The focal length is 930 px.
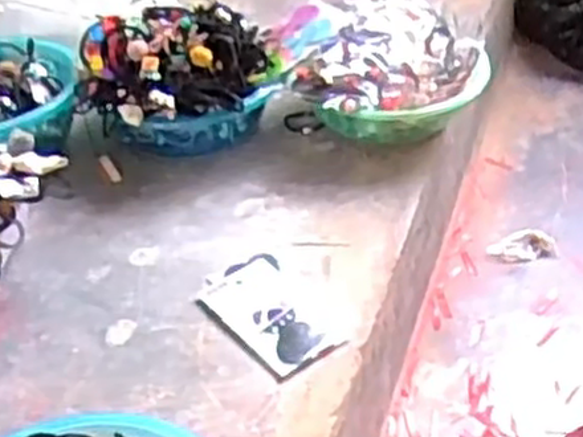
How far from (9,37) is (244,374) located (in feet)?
1.917

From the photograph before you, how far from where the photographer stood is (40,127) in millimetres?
1063

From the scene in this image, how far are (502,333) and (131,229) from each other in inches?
17.55

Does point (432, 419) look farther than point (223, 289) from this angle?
Yes

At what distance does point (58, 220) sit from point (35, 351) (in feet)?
0.610

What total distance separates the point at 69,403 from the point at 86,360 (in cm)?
4.6

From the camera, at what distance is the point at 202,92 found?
1.025 metres

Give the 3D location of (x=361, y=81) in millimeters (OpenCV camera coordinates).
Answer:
(78, -152, 1032)

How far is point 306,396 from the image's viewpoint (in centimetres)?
78.9

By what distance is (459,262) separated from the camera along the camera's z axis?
119.9cm

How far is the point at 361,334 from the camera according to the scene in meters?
0.844

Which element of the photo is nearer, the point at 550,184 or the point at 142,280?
the point at 142,280

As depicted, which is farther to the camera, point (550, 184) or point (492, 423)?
point (550, 184)

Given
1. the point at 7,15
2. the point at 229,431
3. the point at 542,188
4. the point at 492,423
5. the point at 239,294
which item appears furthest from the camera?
the point at 542,188

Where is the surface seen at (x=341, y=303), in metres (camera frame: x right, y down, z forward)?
(0.047, 0.079, 0.867)

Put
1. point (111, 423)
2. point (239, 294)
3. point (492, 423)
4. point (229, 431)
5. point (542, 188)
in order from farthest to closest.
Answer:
point (542, 188) → point (492, 423) → point (239, 294) → point (229, 431) → point (111, 423)

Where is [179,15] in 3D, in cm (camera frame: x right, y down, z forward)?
(-12.1, -22.3, 104.3)

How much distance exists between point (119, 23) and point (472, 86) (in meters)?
0.397

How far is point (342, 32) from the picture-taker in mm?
1070

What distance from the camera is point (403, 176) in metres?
1.064

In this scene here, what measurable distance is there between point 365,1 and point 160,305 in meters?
0.470

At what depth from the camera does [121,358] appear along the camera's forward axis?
843 millimetres

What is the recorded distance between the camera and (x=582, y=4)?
148.7 cm
